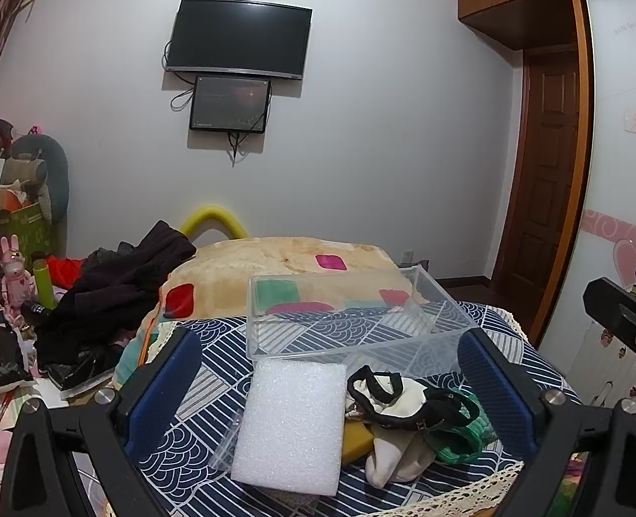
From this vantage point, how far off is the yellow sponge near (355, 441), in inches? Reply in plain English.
The distance from the camera to the yellow sponge near (355, 441) comes out to 8.9 in.
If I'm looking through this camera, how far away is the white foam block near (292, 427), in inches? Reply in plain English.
The distance from the camera to the white foam block near (292, 427) is 8.2 in.
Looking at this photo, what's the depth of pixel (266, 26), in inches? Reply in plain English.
From where the picture was taken, pixel (266, 26) is about 49.0 in away.
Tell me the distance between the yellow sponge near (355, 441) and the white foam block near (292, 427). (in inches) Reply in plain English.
Measured point to point, the yellow sponge near (355, 441) and the white foam block near (292, 427) are 2.3 in apart.
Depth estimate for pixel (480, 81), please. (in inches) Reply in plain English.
From the viewpoint of this photo, pixel (480, 81) is 68.0 in away.
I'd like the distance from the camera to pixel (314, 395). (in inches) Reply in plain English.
Pixel (314, 395) lies at roughly 9.0 in from the camera.
